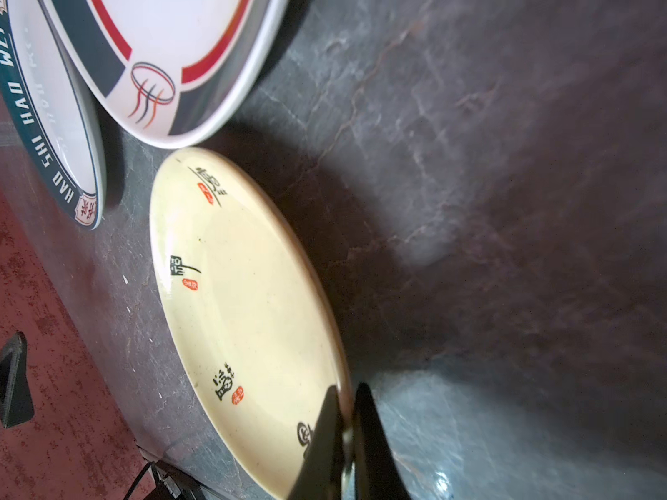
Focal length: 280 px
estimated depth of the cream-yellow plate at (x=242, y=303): 14.0 centimetres
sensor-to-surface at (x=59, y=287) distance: 57.7 centimetres
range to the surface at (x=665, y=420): 6.1 centimetres
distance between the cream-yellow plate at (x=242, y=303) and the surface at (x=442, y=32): 12.6 centimetres
